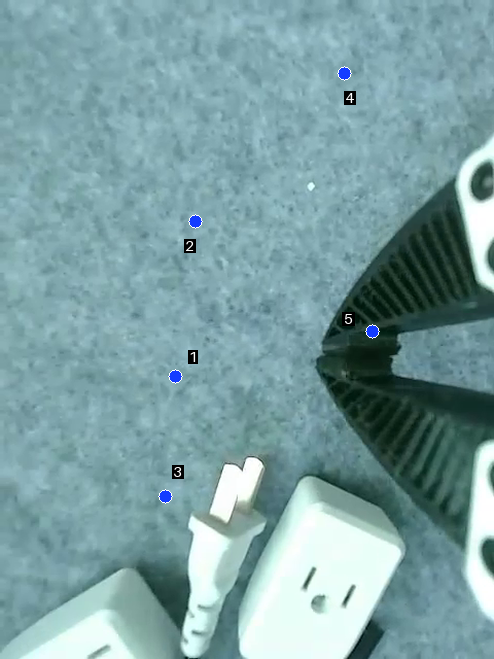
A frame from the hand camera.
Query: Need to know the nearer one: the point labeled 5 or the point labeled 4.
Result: the point labeled 5
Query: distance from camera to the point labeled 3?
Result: 5.7 inches
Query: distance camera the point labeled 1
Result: 5.6 inches
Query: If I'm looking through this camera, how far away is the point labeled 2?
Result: 5.5 inches
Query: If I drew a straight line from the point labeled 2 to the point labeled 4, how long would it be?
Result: 2.4 inches
